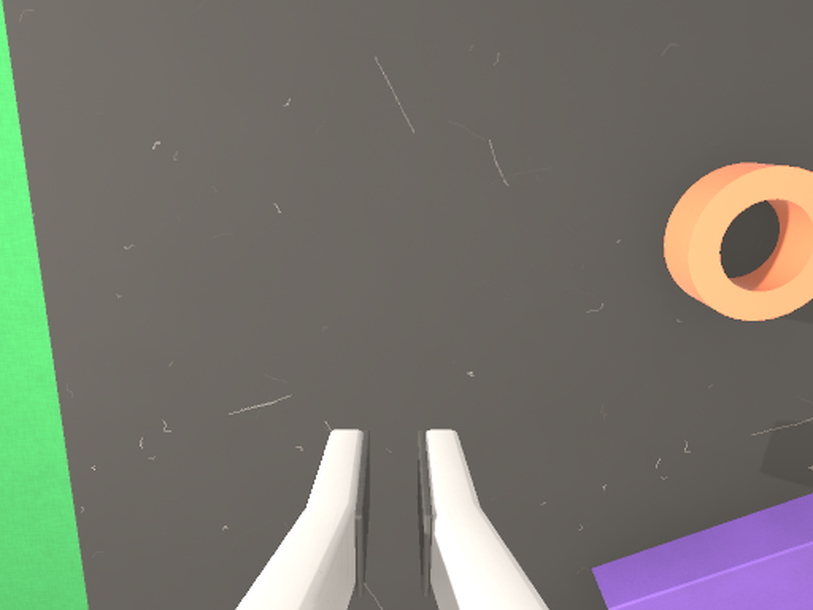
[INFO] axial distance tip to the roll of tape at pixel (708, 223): 2.6 in
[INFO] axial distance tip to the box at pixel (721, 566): 2.3 in
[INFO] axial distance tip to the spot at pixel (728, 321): 3.3 in
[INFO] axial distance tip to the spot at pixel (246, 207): 3.4 in
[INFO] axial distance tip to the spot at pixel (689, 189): 3.3 in
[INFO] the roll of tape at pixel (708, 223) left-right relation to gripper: Right
